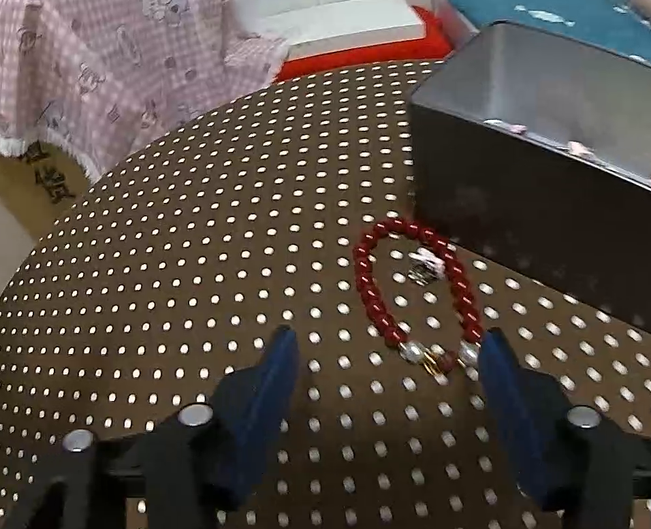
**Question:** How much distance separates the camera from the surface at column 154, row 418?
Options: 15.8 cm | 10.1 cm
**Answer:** 15.8 cm

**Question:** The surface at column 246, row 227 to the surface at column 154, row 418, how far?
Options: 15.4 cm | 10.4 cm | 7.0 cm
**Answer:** 10.4 cm

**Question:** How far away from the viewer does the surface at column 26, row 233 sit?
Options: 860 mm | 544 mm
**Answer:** 860 mm

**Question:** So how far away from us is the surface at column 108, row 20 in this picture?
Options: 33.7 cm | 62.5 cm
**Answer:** 62.5 cm

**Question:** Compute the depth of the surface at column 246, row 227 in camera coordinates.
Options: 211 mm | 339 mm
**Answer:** 211 mm

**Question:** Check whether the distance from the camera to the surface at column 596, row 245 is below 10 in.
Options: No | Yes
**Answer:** Yes

